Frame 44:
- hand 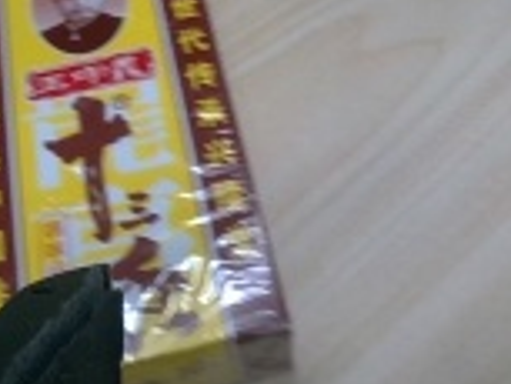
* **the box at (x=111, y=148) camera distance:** 6.2 inches
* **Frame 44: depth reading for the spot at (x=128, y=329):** 5.3 inches
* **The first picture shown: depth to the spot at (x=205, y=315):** 5.3 inches
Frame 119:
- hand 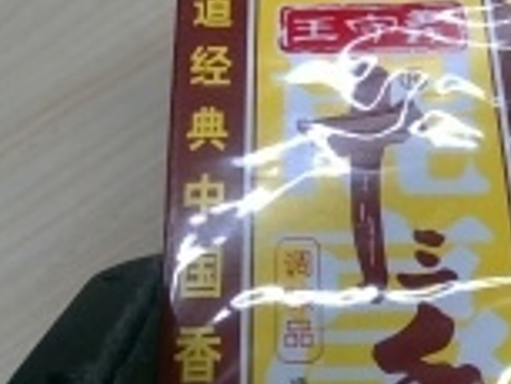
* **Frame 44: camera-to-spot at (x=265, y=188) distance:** 7.0 inches
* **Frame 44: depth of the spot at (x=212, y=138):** 6.2 inches
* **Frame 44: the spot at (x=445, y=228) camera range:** 6.6 inches
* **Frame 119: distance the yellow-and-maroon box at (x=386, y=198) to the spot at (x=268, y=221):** 0.6 inches
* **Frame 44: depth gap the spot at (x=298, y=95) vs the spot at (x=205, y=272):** 2.1 inches
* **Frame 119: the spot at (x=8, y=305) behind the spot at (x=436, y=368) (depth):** 3.8 inches
